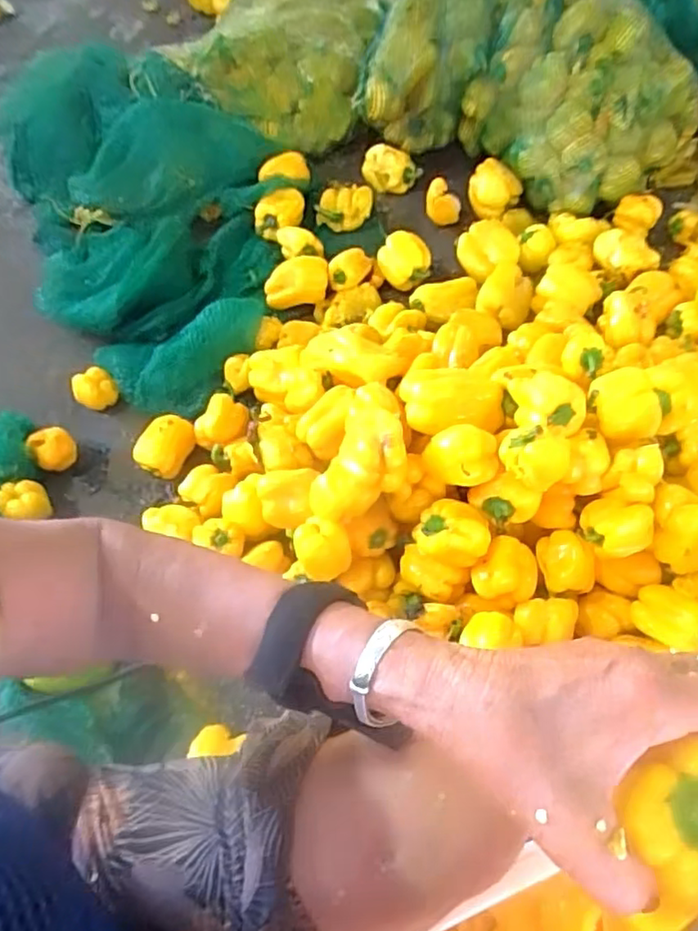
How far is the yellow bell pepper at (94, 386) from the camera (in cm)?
100.3
